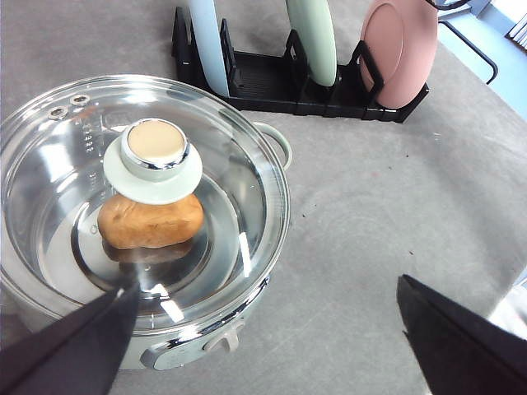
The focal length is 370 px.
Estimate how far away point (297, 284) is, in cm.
46.2
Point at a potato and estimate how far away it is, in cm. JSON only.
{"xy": [152, 221], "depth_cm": 34.1}
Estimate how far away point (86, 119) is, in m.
0.341
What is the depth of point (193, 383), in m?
0.370
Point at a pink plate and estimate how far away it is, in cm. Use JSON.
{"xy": [399, 49], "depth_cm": 55.7}
